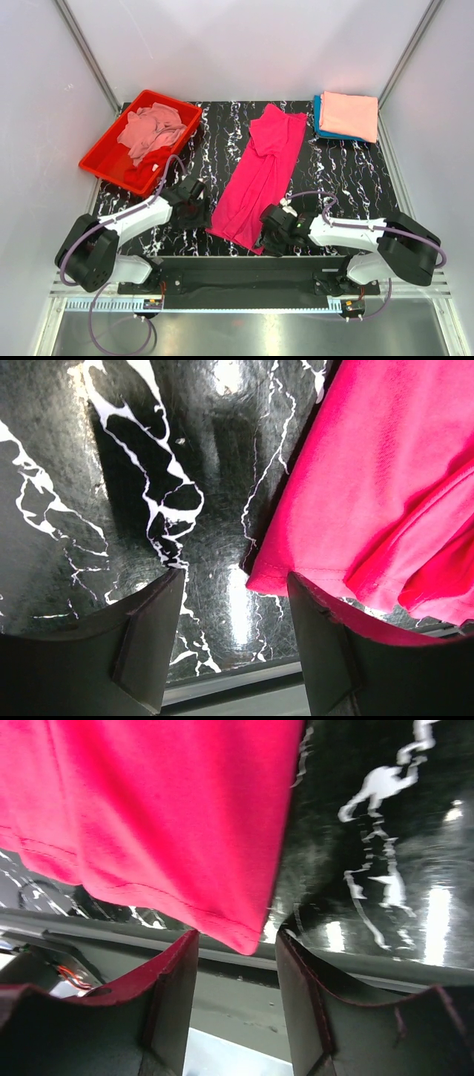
Query: From the camera, how far is the spot at (8, 873)? (in cm)
Result: 26.3 centimeters
Query: Camera distance of the metal rail at (244, 1009)? (in cm)
Result: 22.8 centimeters
Query: Which sits further from the lens, the spot at (209, 856) or the spot at (335, 756)?
Result: the spot at (209, 856)
Query: Looking at this photo, is the spot at (26, 850) farther from the camera than the spot at (296, 988)?
Result: yep
